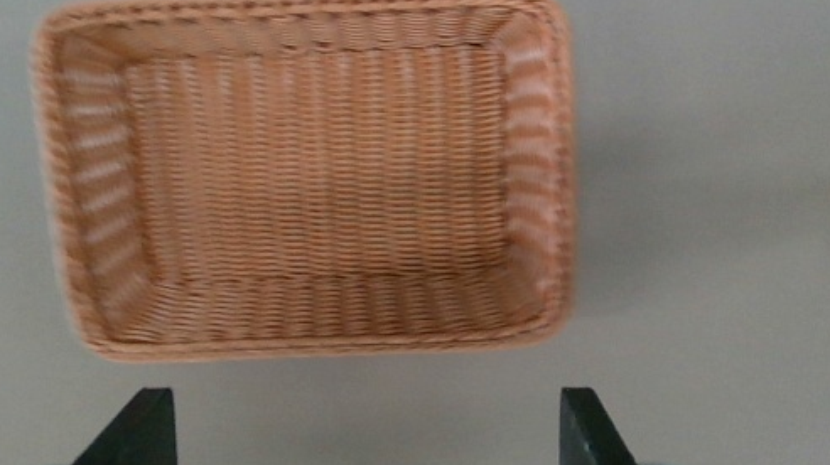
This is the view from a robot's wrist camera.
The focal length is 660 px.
How far must the end effector travel sideways and vertically to aim directly at the brown basket @ [294, 172]? No need to be exact.
The end effector points straight at the brown basket @ [294, 172] after shifting 0.08 metres left and 0.02 metres up.
From the fingertips, how far forward (along the gripper axis) is the brown basket @ [294, 172]? No need to be exact.
The forward offset of the brown basket @ [294, 172] from the gripper's fingertips along the tool axis is 0.32 metres.
